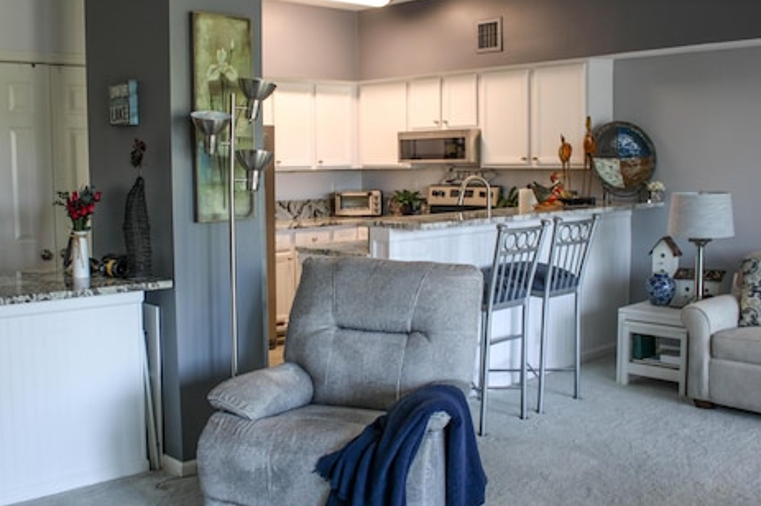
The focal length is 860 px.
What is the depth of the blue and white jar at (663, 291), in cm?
538.3
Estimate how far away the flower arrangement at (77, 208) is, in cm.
393.9
